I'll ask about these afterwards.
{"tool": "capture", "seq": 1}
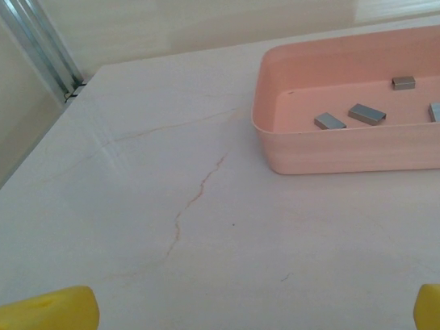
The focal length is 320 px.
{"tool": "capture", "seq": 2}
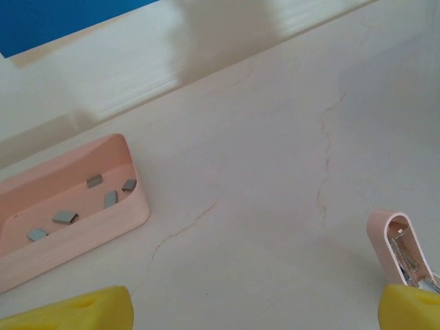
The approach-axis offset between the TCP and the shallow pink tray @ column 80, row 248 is 6.9in.
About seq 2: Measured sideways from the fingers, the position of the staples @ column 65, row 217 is 8.1in left.
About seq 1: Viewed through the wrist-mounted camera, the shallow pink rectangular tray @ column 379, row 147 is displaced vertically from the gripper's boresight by 0.3in up.
